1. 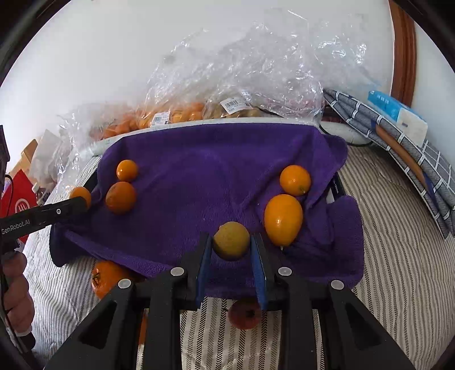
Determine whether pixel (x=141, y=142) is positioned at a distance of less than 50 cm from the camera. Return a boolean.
True
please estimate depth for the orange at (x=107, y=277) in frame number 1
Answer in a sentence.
The distance between the lens and the orange at (x=107, y=277) in frame number 1 is 10.4 cm.
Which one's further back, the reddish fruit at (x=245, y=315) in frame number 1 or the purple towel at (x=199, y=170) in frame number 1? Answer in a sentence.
Between the purple towel at (x=199, y=170) in frame number 1 and the reddish fruit at (x=245, y=315) in frame number 1, the one that lies farther from the camera is the purple towel.
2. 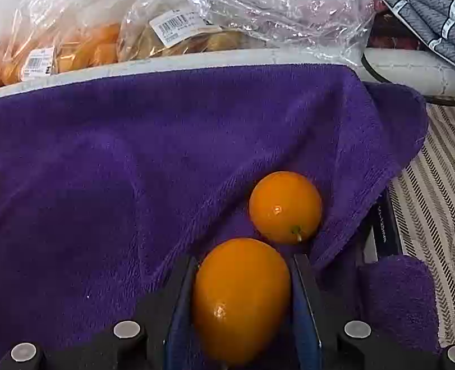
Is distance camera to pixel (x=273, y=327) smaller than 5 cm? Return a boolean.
False
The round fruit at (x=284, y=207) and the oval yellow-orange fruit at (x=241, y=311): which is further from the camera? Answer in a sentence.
Seen from the camera, of the round fruit at (x=284, y=207) and the oval yellow-orange fruit at (x=241, y=311) the further one is the round fruit.
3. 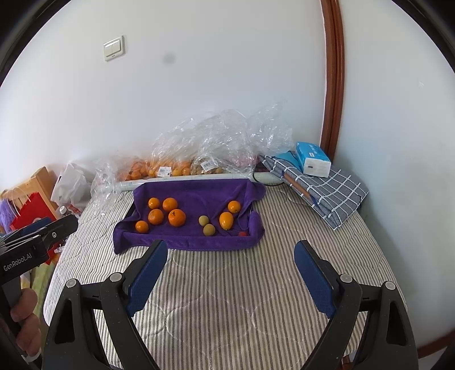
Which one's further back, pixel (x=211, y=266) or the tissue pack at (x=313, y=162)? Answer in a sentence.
Of pixel (x=211, y=266) and the tissue pack at (x=313, y=162), the more distant from the viewpoint is the tissue pack at (x=313, y=162).
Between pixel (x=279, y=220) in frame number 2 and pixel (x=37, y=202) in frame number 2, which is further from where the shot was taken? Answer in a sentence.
When pixel (x=37, y=202) in frame number 2 and pixel (x=279, y=220) in frame number 2 are compared by camera distance, the farther is pixel (x=37, y=202) in frame number 2.
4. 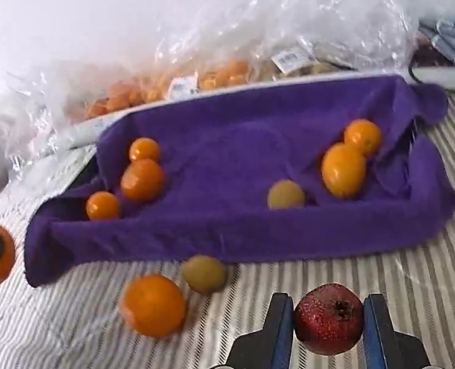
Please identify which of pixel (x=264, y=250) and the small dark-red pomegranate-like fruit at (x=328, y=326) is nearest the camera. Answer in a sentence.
Looking at pixel (x=264, y=250) and the small dark-red pomegranate-like fruit at (x=328, y=326), what sits nearer the lens is the small dark-red pomegranate-like fruit at (x=328, y=326).
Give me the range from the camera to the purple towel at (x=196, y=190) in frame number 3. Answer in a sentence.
Seen from the camera, the purple towel at (x=196, y=190) in frame number 3 lies at a depth of 50.5 cm.
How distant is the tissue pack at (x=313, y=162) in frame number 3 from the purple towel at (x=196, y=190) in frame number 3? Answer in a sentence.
The vector from the purple towel at (x=196, y=190) in frame number 3 to the tissue pack at (x=313, y=162) in frame number 3 has a length of 35.5 cm.
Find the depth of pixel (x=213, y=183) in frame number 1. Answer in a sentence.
The camera sees pixel (x=213, y=183) in frame number 1 at a depth of 20.1 cm.
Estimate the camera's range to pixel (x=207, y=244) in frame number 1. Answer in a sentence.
The z-distance from the camera to pixel (x=207, y=244) in frame number 1 is 10.4 cm.
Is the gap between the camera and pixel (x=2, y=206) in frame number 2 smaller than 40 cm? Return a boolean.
True
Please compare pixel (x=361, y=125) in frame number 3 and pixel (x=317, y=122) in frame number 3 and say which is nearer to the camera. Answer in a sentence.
Pixel (x=361, y=125) in frame number 3 and pixel (x=317, y=122) in frame number 3 differ in depth, and the closer of them is pixel (x=361, y=125) in frame number 3.
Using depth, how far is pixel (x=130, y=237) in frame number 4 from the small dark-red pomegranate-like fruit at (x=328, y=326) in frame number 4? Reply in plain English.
Straight-line distance, pixel (x=130, y=237) in frame number 4 to the small dark-red pomegranate-like fruit at (x=328, y=326) in frame number 4: 20.3 cm.
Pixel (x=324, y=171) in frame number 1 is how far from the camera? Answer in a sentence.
Relative to the camera, pixel (x=324, y=171) in frame number 1 sits at a depth of 16.0 cm.
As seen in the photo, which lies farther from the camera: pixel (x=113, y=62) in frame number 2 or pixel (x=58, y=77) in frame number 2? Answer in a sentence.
For pixel (x=113, y=62) in frame number 2 versus pixel (x=58, y=77) in frame number 2, the deeper object is pixel (x=113, y=62) in frame number 2.
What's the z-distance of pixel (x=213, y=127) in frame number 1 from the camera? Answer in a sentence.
The z-distance from the camera to pixel (x=213, y=127) in frame number 1 is 24.3 cm.
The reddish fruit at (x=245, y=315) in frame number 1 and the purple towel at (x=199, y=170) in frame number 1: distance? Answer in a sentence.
Between the reddish fruit at (x=245, y=315) in frame number 1 and the purple towel at (x=199, y=170) in frame number 1, the distance is 17.2 cm.
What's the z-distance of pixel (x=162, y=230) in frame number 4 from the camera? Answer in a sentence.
The distance from the camera to pixel (x=162, y=230) in frame number 4 is 25.8 cm.
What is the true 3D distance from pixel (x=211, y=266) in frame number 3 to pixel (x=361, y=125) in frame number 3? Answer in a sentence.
As the crow flies, pixel (x=211, y=266) in frame number 3 to pixel (x=361, y=125) in frame number 3 is 61.7 cm.
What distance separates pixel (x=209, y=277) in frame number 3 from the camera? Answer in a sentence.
Seen from the camera, pixel (x=209, y=277) in frame number 3 lies at a depth of 31.0 cm.
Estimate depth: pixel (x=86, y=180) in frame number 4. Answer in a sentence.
The image puts pixel (x=86, y=180) in frame number 4 at a depth of 37.7 cm.
